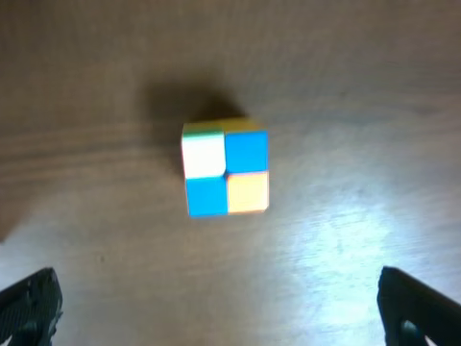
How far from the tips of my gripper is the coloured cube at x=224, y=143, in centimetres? 9.9 centimeters
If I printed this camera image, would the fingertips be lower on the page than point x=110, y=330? no
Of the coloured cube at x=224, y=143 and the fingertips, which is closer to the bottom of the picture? the fingertips
